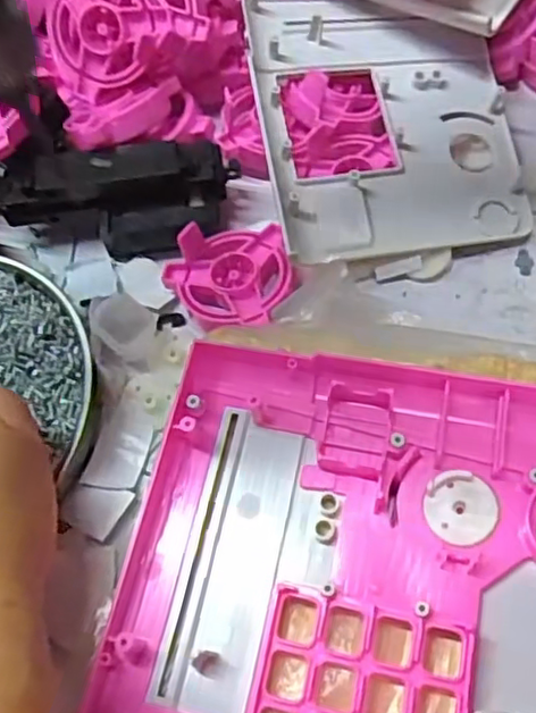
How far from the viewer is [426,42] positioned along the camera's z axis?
0.339 m

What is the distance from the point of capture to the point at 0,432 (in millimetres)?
208

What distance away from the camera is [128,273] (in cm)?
32.0

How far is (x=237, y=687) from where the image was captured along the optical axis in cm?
21.6

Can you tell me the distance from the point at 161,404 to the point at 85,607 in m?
0.079

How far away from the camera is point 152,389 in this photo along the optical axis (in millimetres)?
290

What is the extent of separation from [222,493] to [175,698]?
6.3cm

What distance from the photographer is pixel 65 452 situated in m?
0.275

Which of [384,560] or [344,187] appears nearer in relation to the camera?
[384,560]

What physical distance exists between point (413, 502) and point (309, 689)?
2.55 inches

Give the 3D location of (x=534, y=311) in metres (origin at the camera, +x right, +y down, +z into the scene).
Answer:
(0.111, -0.019, 0.294)

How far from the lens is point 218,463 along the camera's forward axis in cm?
24.8

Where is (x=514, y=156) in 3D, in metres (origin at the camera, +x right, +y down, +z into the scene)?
(0.113, -0.092, 0.322)

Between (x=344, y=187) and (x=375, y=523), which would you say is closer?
(x=375, y=523)

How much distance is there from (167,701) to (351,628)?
5.8cm

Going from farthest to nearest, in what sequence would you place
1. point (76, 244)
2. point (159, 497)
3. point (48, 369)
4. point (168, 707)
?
point (76, 244)
point (48, 369)
point (159, 497)
point (168, 707)

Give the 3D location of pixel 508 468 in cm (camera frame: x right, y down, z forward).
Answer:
(7.9, 3.7, 23.3)

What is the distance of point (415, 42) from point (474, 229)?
105 millimetres

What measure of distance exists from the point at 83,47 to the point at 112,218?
3.05 inches

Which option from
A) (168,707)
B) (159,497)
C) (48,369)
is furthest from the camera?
(48,369)

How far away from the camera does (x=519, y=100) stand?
0.344 metres

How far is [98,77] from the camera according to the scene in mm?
323

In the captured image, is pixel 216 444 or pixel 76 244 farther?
pixel 76 244
